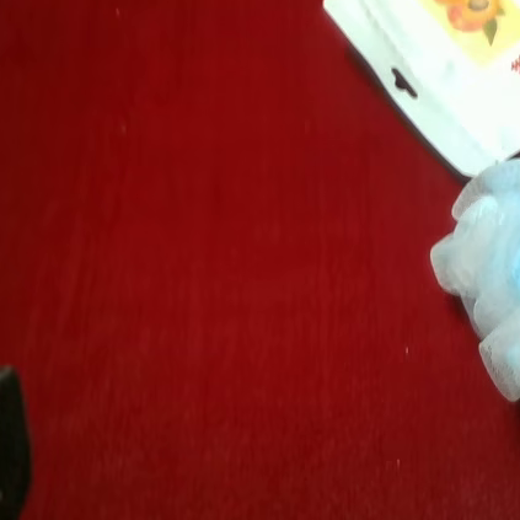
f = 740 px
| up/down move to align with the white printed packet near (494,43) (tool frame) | 0.006m up |
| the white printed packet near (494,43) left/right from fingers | 0.103m to the right |
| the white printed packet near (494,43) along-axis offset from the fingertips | 0.333m |
